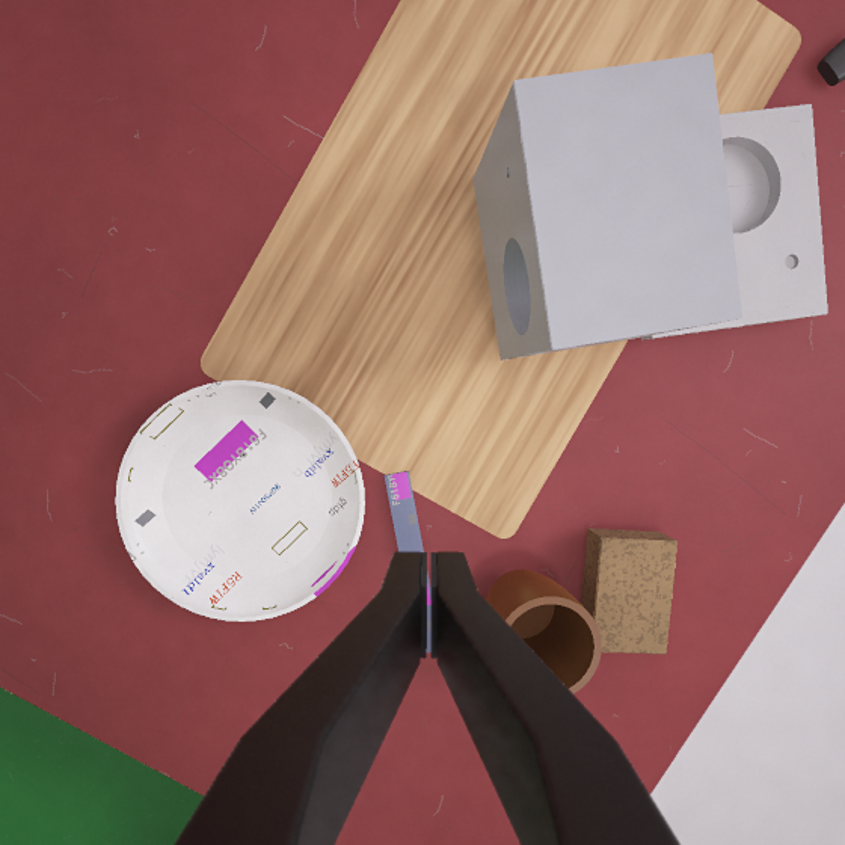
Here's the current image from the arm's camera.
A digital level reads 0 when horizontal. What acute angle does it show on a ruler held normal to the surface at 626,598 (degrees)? 90°
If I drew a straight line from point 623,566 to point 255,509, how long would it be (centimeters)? 21.2cm
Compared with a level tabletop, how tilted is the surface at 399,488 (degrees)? 0°
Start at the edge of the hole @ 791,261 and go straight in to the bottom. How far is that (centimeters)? 0.3cm
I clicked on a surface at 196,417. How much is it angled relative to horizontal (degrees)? 22°
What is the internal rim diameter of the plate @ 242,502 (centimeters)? 12.8cm
